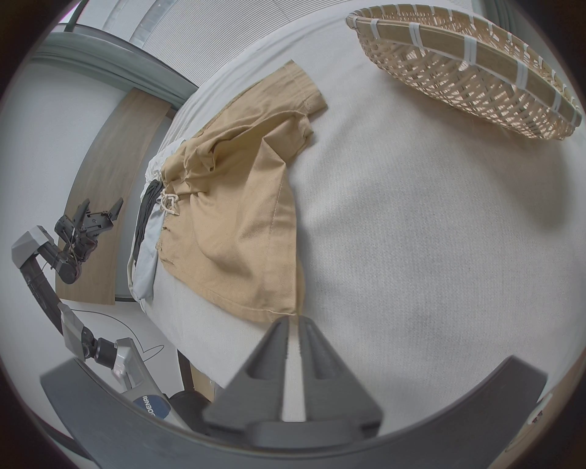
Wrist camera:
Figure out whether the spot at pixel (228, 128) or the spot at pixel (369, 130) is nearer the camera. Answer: the spot at pixel (369, 130)
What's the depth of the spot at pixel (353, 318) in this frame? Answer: around 4 inches
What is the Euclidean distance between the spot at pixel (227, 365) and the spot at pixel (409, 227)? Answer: around 10 inches
